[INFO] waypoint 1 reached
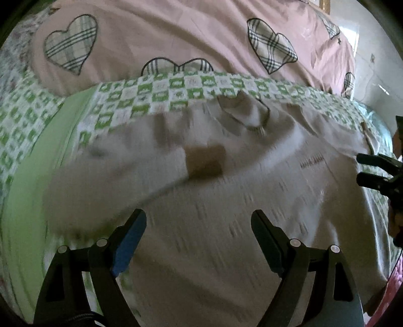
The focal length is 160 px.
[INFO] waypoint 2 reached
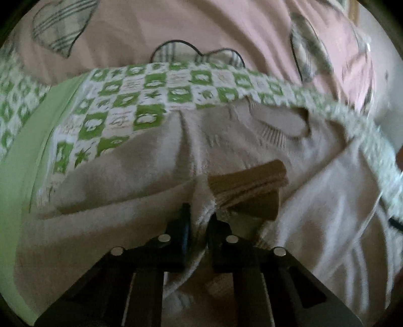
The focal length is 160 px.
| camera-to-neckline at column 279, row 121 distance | 0.22m. |
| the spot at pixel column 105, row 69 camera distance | 0.23m. |
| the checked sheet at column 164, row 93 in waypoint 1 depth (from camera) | 0.30m. |
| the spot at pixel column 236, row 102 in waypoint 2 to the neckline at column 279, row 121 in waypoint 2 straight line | 0.08m. |
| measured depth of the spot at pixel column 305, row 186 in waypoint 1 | 0.20m. |
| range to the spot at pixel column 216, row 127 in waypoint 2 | 0.18m. |
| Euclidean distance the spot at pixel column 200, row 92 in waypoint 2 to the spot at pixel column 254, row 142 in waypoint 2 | 0.12m. |
